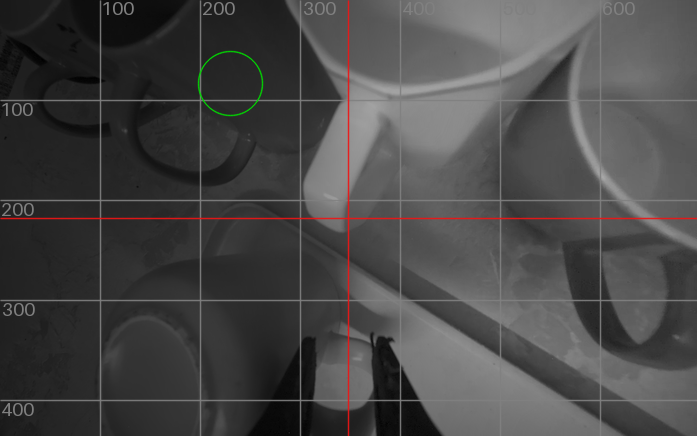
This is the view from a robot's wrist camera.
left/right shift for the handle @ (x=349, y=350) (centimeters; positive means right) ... +0.3
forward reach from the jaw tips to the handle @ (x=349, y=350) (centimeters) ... 1.8
